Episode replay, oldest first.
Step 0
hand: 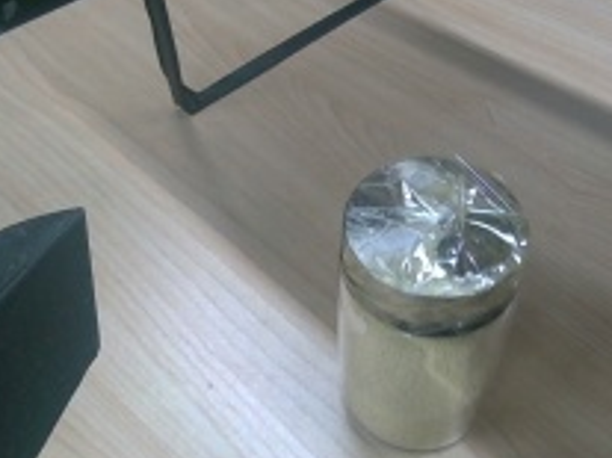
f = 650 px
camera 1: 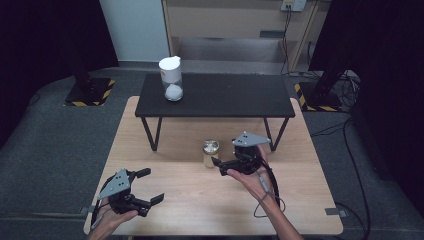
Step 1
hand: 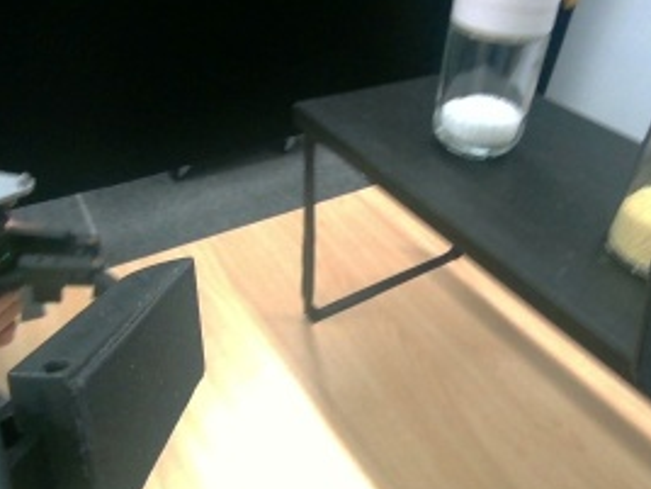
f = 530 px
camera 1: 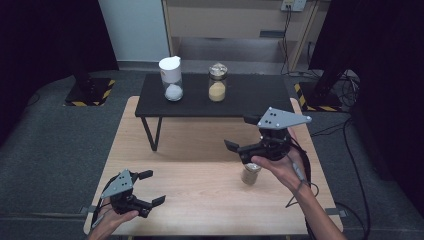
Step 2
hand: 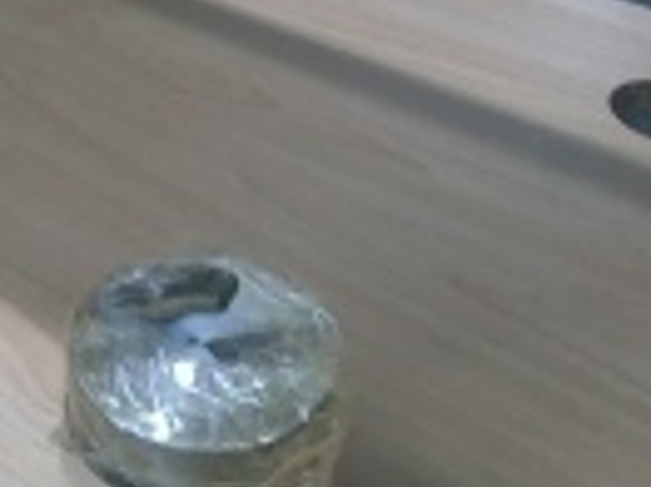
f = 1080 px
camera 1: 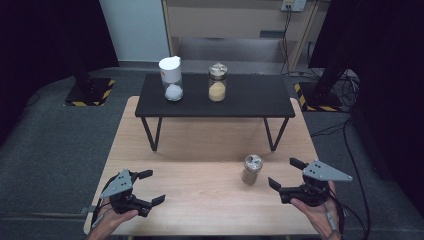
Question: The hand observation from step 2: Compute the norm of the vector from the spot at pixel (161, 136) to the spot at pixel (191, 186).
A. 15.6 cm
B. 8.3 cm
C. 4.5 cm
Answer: C. 4.5 cm

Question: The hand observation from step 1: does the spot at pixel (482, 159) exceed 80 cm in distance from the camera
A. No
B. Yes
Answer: A. No

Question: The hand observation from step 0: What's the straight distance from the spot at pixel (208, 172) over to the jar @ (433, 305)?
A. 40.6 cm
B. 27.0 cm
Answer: B. 27.0 cm

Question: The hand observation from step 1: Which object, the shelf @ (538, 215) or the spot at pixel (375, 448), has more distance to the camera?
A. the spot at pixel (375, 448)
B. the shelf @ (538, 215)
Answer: A. the spot at pixel (375, 448)

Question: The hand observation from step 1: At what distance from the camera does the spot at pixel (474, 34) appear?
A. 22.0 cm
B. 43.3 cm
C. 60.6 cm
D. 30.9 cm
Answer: D. 30.9 cm

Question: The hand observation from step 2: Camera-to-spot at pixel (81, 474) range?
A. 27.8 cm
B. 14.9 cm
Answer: A. 27.8 cm

